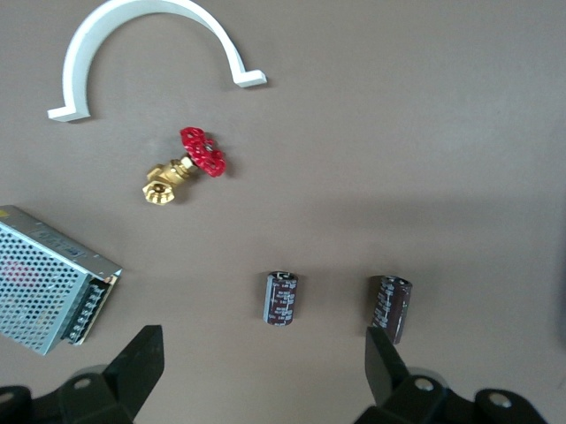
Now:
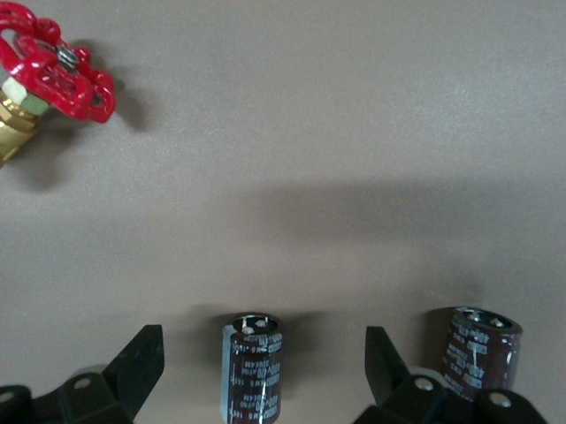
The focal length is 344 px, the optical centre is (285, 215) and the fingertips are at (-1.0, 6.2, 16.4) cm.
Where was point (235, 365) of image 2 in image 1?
[273, 293]
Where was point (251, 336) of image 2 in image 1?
[282, 279]
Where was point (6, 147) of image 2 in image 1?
[176, 185]
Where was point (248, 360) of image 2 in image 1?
[280, 290]
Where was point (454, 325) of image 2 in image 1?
[381, 282]
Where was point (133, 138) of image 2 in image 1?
[229, 180]
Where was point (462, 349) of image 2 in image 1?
[383, 294]
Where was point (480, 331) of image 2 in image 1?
[391, 285]
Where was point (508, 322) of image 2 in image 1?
[407, 282]
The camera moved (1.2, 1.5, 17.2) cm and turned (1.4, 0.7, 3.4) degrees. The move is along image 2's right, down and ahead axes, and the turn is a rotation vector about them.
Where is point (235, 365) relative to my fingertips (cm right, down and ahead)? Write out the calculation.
Match in image 1: (273, 293)
Lens distortion: small
Corrected for the turn = (273, 293) rotated by (-1.4, -0.7, -3.4) degrees = (274, 303)
Disparity in y = 303 − 365 = -62 px
Pixels from centre = 303 − 215 = 88 px
Depth = (focal length × move down − pixels from centre × move ahead) ÷ disparity = (344 × 1.5 − 88 × 17.2) ÷ (-62) = (516 − 1513.6) ÷ (-62) = -997.6 ÷ (-62) = 16.1 cm
Right of the camera = (x − centre x) × depth ÷ focal length = (235 − 285) × 16.1 ÷ 344 = -2.3 cm
Down from the camera = (y − centre y) × depth ÷ focal length = (365 − 215) × 16.1 ÷ 344 = 7.0 cm
From the fingertips = (right, down, depth) − fingertips = (-2.3, 7.0, 16.1) − (-1.0, 6.2, 16.4) = (-1.3, 0.8, -0.3) cm
Is that point where the fingertips would close? yes
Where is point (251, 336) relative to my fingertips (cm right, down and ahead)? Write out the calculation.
Match in image 1: (282, 279)
Lens distortion: small
Corrected for the turn = (282, 279) rotated by (-1.4, -0.7, -3.4) degrees = (282, 288)
Disparity in y = 288 − 336 = -48 px
Pixels from centre = 288 − 215 = 73 px
Depth = (focal length × move down − pixels from centre × move ahead) ÷ disparity = (344 × 1.5 − 73 × 17.2) ÷ (-48) = (516 − 1255.6) ÷ (-48) = -739.6 ÷ (-48) = 15.4 cm
Right of the camera = (x − centre x) × depth ÷ focal length = (251 − 285) × 15.4 ÷ 344 = -1.5 cm
Down from the camera = (y − centre y) × depth ÷ focal length = (336 − 215) × 15.4 ÷ 344 = 5.4 cm
From the fingertips = (right, down, depth) − fingertips = (-1.5, 5.4, 15.4) − (-1.0, 6.2, 16.4) = (-0.5, -0.8, -1.0) cm
Is that point where the fingertips would close? yes
